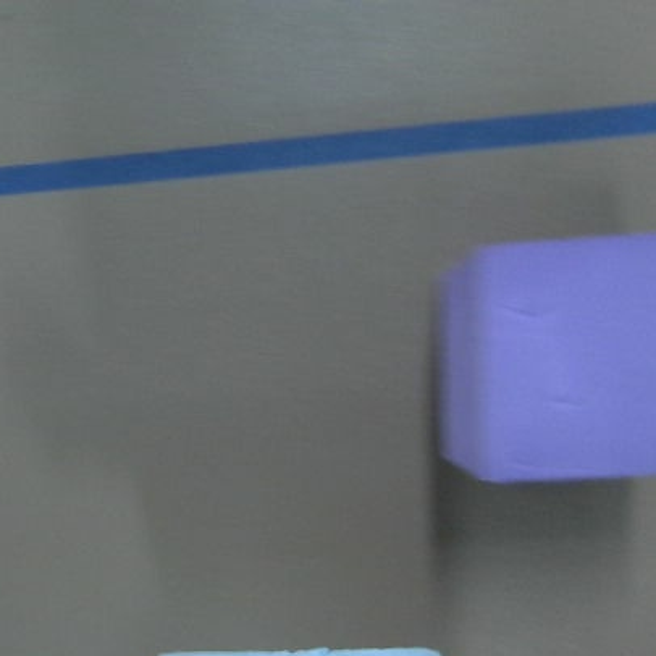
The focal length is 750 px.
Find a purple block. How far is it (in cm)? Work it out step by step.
Position in the image: (593, 348)
Endpoints: (587, 237), (595, 476)
Size in the image = sqrt((595 - 587)^2 + (476 - 237)^2) = 239 px
Real size: about 5.9 cm
Depth = focal length * real size / size in the image = 750 * 5.9 / 239 = 18.5 cm
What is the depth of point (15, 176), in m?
0.259
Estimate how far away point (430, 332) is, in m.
0.245
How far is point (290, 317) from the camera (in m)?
0.250
